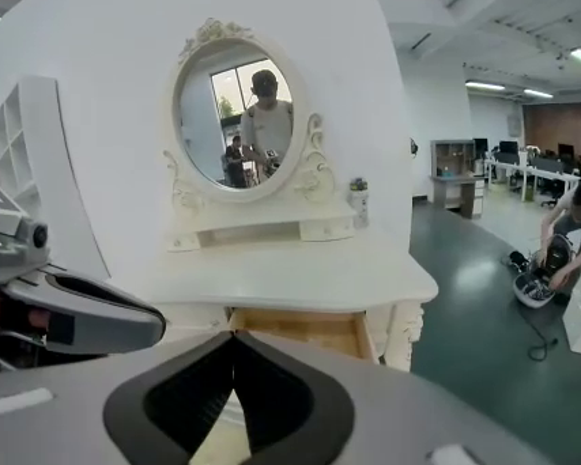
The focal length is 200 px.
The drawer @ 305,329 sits 50.9 cm from the camera.
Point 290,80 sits 60.9 cm from the camera.
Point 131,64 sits 57.4 cm from the camera.
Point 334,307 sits 41.1 cm from the camera.
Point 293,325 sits 52.5 cm from the camera.
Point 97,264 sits 92.9 cm from the camera.
